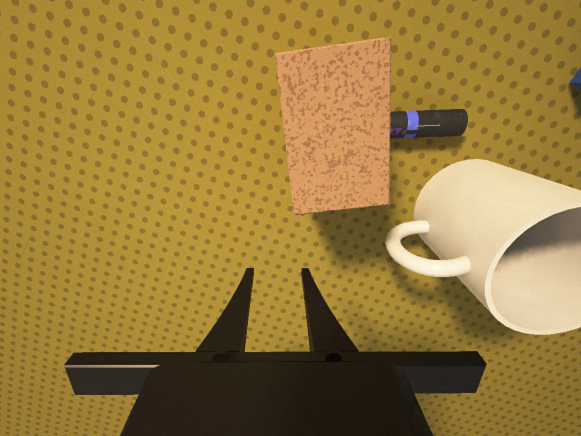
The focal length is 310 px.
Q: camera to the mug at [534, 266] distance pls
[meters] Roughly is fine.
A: approximately 0.22 m
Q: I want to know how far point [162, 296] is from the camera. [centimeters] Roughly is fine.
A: approximately 28 cm
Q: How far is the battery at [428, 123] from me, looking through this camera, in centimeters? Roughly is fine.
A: approximately 21 cm
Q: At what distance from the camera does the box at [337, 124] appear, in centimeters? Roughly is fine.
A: approximately 14 cm
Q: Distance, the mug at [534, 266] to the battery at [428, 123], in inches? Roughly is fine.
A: approximately 5 in
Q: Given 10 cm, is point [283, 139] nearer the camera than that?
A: no
